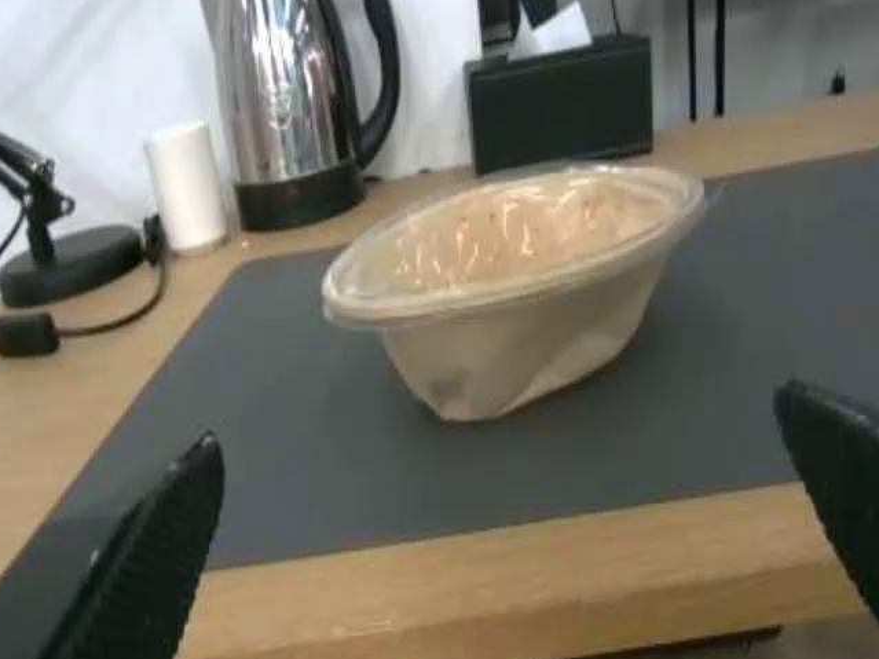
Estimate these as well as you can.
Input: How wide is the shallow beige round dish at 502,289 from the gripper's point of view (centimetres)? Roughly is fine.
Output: approx. 15 centimetres
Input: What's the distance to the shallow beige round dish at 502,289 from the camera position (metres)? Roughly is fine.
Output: approx. 0.28 metres
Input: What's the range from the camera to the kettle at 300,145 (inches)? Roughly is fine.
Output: approx. 28 inches
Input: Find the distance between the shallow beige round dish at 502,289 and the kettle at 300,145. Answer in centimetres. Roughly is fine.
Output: approx. 49 centimetres
